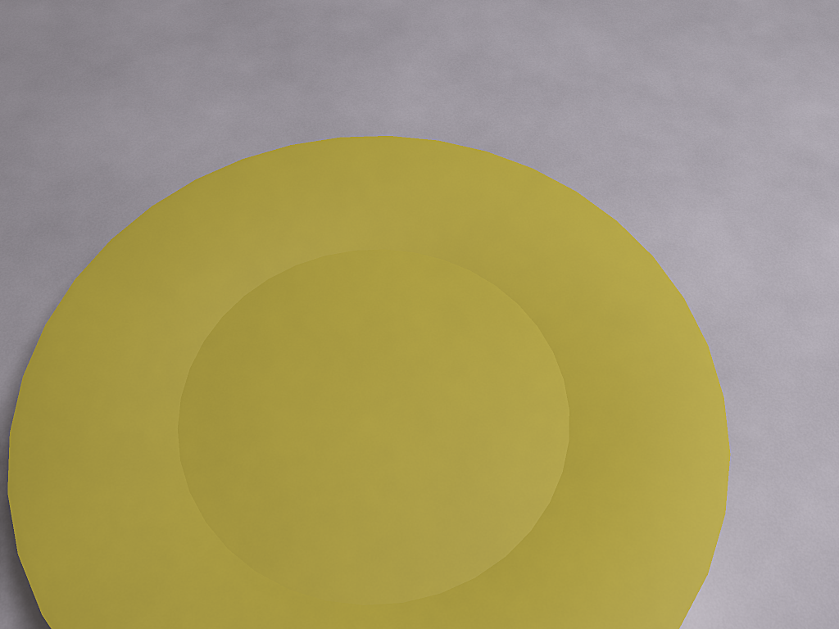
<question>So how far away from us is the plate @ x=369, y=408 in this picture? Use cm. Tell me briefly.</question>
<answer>I'd estimate 28.4 cm.</answer>
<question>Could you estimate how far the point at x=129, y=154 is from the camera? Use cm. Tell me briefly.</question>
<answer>The depth is 35.3 cm.</answer>
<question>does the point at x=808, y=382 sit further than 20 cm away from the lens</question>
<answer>yep</answer>
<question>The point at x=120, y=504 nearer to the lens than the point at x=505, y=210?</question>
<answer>yep</answer>
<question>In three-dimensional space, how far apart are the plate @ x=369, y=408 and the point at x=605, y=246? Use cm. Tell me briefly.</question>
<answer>Approximately 11.3 cm.</answer>
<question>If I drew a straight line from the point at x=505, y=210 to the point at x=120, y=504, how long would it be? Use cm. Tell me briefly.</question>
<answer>Estimated: 18.1 cm.</answer>
